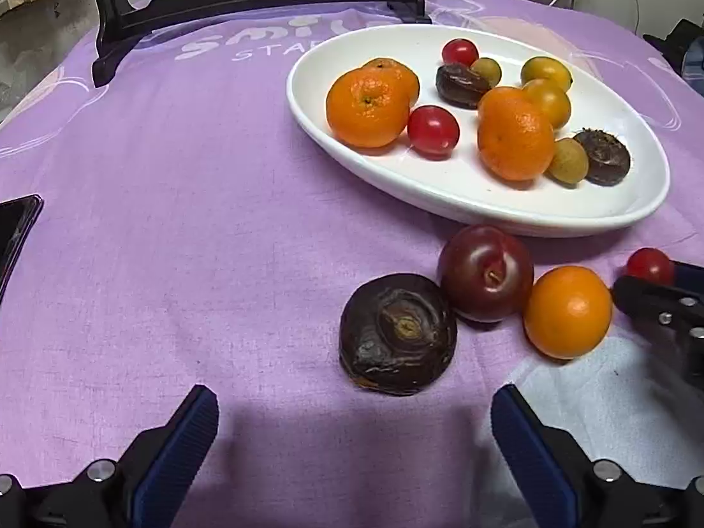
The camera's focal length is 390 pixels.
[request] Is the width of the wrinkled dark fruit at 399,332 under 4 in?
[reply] yep
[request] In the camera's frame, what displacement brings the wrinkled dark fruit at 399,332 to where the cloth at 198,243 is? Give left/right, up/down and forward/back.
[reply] left by 3.6 in, up by 1.5 in and forward by 1.8 in
